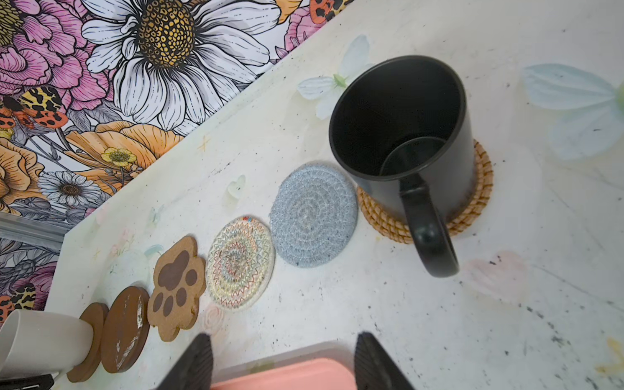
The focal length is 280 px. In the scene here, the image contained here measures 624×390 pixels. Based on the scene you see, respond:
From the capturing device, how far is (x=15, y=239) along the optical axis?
62.0cm

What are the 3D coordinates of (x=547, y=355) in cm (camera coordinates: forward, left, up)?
(18.7, -14.0, -8.9)

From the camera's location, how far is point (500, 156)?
0.236 metres

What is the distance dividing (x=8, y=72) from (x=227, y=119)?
0.326 meters

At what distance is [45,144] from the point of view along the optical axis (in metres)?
0.483

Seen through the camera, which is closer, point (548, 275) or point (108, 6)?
point (548, 275)

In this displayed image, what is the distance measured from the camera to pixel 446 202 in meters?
0.202

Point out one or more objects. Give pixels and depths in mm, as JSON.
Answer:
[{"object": "rattan coaster", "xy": [476, 203], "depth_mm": 229}, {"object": "white cup", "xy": [37, 342], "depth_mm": 345}, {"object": "black cup", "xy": [402, 130], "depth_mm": 246}]

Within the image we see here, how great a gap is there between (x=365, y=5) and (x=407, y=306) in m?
0.350

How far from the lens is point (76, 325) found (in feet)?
1.319

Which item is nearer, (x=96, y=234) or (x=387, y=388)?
(x=387, y=388)

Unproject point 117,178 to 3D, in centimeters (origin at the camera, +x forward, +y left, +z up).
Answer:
(59.9, 44.7, 3.6)

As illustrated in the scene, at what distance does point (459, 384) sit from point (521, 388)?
0.033 meters

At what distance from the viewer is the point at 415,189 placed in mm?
170

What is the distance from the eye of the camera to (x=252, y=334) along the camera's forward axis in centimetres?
29.2

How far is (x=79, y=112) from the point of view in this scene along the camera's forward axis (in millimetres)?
448

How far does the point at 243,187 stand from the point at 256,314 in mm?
155

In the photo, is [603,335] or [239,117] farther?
[239,117]
